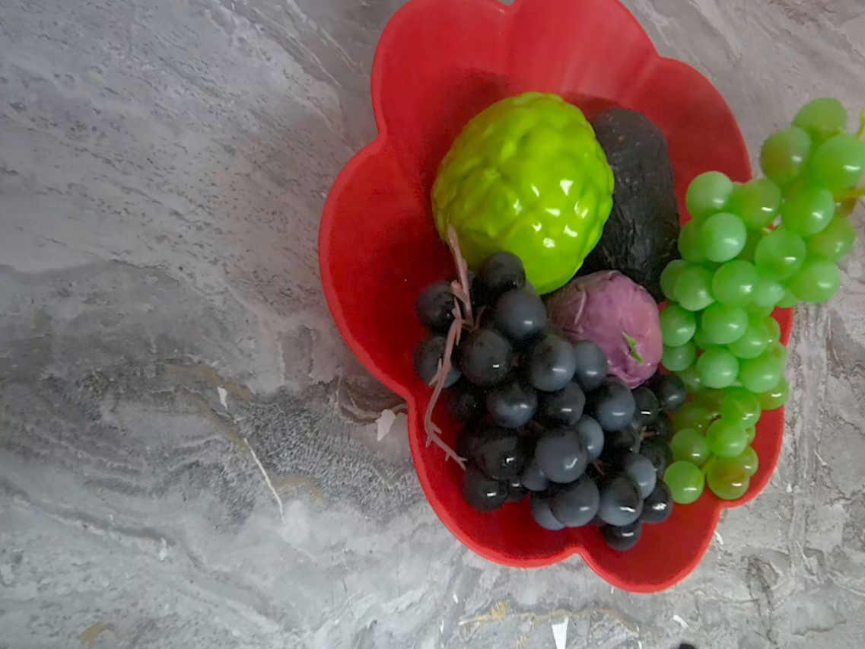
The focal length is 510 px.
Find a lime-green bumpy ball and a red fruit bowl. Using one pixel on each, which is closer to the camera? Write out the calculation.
Lime-green bumpy ball: at (525, 176), depth ≈ 18.4 cm
Red fruit bowl: at (464, 52), depth ≈ 21.2 cm
Depths: 18.4 < 21.2
Answer: lime-green bumpy ball
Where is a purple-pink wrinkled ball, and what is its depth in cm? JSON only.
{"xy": [601, 309], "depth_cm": 21.8}
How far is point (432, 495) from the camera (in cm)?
17.3
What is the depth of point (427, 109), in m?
0.208
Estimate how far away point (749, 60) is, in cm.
38.7
